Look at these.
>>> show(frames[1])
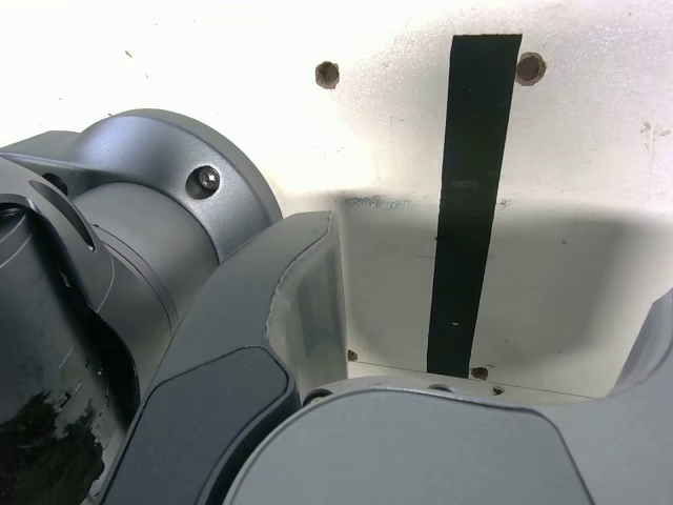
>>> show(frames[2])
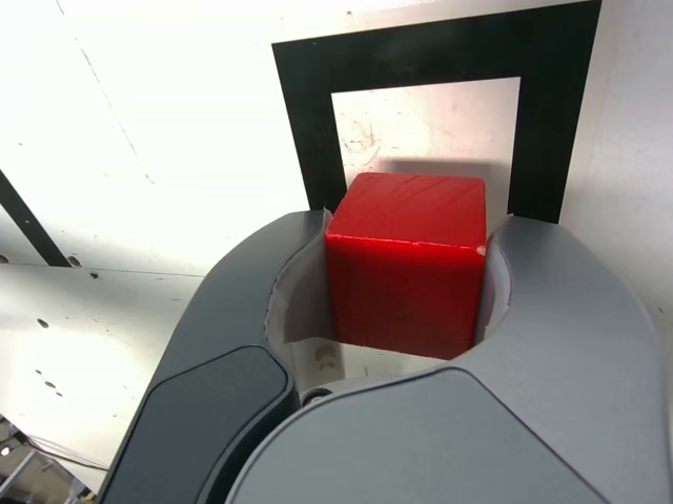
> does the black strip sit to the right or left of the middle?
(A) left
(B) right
(B)
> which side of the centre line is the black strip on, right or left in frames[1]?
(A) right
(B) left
(A)
